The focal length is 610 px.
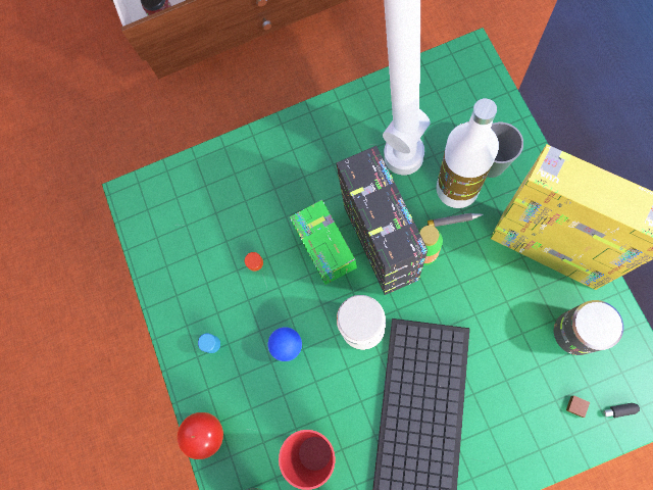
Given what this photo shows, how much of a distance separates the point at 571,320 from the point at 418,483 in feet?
1.135

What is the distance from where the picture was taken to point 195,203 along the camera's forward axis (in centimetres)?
112.2

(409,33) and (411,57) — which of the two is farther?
(411,57)

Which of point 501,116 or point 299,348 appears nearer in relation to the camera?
point 299,348

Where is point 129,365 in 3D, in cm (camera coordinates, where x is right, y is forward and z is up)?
(-57.0, 174.8, -34.9)

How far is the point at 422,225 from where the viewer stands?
107.3cm

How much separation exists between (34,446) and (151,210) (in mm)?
998

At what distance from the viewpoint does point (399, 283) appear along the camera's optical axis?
99.6 cm

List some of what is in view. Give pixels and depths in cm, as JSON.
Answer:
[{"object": "cylinder", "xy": [253, 261], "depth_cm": 106.3}, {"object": "keyboard", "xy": [421, 407], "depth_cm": 98.2}, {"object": "bottle", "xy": [468, 157], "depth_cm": 88.1}]

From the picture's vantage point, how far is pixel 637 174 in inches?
46.23

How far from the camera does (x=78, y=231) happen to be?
186.9 cm

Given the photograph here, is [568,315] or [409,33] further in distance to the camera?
[568,315]

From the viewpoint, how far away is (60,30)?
6.770 ft

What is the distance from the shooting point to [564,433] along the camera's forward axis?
0.966 m

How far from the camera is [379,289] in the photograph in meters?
1.051

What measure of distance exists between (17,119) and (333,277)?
147.4 centimetres

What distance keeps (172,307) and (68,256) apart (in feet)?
3.061

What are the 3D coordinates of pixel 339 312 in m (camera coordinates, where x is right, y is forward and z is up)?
(0.019, 0.918, -0.103)
